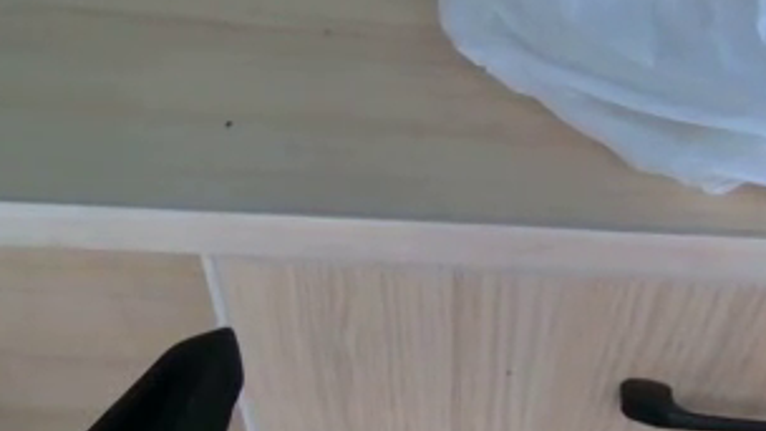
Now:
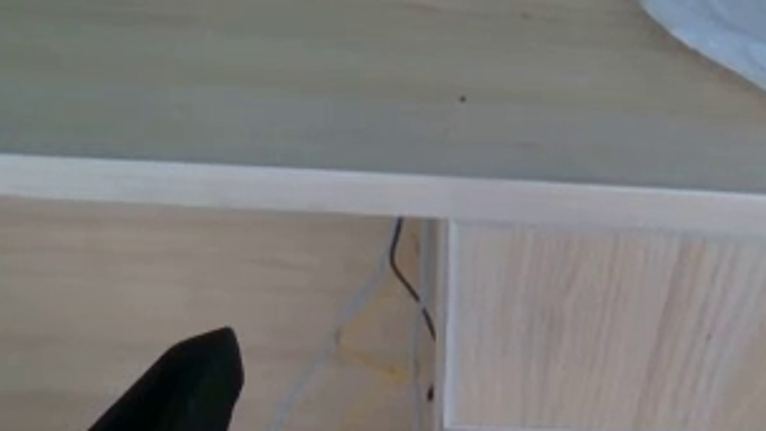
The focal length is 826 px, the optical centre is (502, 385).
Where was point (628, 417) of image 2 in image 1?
out of view
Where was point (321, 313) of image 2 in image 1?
hidden
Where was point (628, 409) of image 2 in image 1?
out of view
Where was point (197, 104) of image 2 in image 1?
out of view
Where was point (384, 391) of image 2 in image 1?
hidden
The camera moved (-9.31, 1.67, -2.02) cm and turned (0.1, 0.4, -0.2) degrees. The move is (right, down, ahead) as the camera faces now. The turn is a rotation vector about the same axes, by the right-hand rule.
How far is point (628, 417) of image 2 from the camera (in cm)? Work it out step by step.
Same point in image 1: out of view, so can't triangulate
Depth by eye ≈ 41.5 cm
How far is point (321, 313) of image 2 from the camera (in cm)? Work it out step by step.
Same point in image 1: hidden, so can't triangulate
Depth by eye ≈ 101.5 cm
